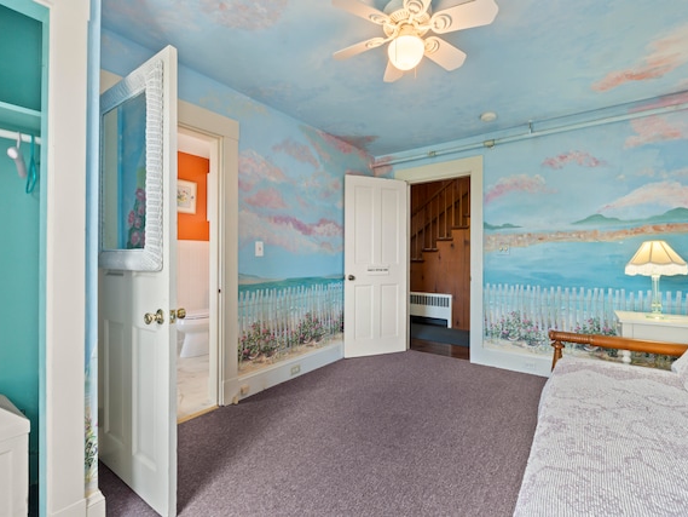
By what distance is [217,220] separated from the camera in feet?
8.14

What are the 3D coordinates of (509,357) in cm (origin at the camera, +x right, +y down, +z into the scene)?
(167, 100, 326)

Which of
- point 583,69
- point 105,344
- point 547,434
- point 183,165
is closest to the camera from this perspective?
point 547,434

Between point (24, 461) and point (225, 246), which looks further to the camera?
point (225, 246)

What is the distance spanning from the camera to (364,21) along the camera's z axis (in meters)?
1.80

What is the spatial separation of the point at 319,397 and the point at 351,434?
588mm

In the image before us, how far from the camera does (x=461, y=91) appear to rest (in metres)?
2.53

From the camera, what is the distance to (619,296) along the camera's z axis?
2.74 meters

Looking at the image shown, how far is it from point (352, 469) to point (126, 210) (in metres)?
1.78

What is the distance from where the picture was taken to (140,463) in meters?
1.53

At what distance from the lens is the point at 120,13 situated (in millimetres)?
1798

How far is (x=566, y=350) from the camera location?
2984mm

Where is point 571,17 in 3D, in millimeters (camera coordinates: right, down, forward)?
(1214, -1283, 1713)

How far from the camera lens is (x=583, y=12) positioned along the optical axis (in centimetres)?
167

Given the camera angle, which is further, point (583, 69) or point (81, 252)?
point (583, 69)

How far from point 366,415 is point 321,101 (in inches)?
98.0

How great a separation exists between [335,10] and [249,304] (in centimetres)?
208

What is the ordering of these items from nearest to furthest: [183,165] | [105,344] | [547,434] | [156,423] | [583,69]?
[547,434] < [156,423] < [105,344] < [583,69] < [183,165]

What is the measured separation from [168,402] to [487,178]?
10.9ft

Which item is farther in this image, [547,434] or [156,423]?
[156,423]

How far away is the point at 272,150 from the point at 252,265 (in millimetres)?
1032

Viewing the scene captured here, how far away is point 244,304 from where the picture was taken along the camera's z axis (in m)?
2.68

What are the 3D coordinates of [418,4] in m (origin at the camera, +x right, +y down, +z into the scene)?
(0.34, -1.14, 1.47)
